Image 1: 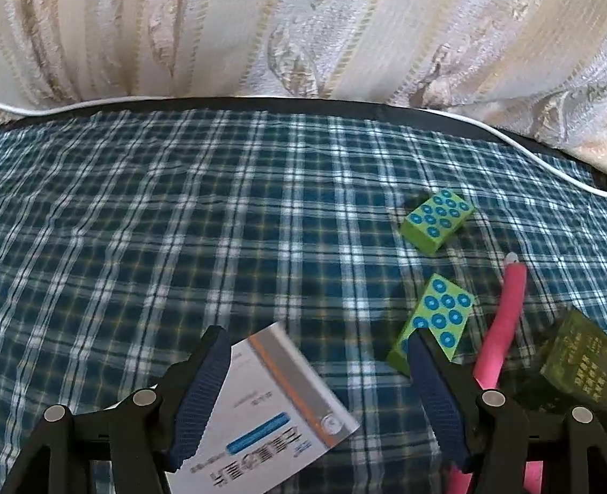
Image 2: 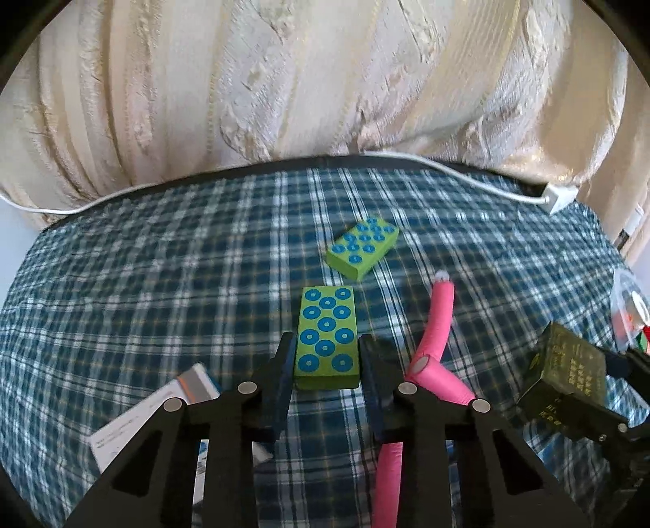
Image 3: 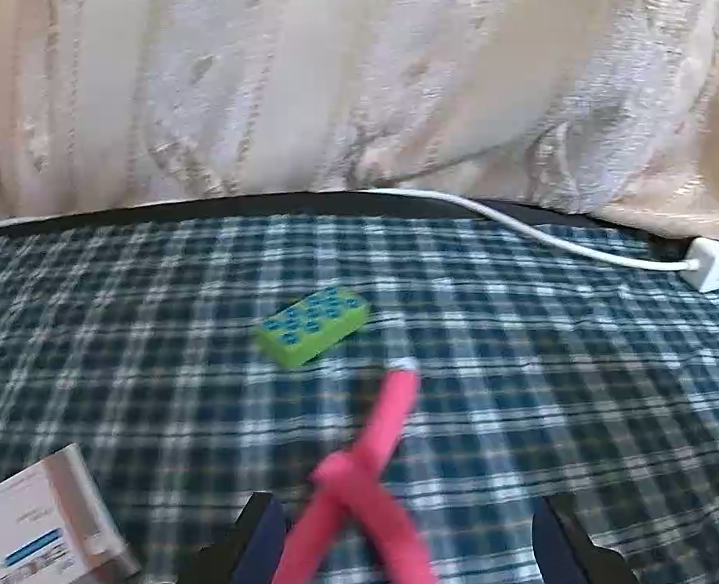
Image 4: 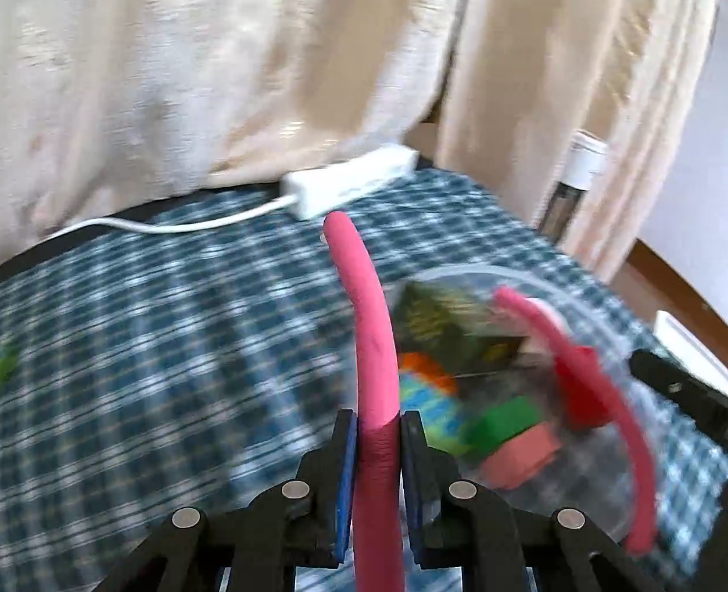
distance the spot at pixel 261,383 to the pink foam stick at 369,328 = 11.3 cm
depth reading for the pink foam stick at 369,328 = 13.7 cm
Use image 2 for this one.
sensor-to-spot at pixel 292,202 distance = 24.7 cm
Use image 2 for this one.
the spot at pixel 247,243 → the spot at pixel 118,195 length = 28.4 cm
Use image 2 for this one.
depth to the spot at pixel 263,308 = 16.4 cm
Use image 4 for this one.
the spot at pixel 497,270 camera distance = 28.0 cm
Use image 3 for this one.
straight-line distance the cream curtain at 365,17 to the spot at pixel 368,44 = 2.2 cm
